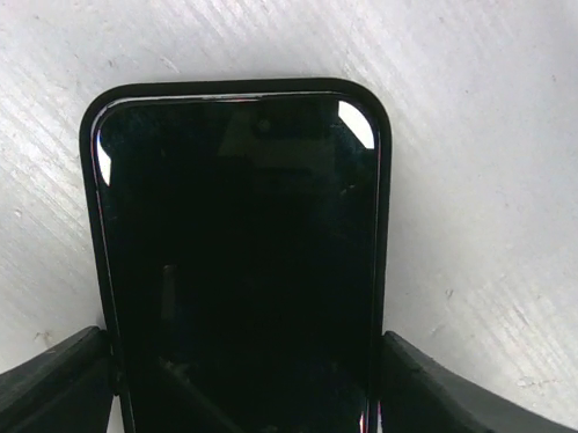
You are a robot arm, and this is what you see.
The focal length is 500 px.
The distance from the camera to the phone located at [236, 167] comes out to 5 inches.
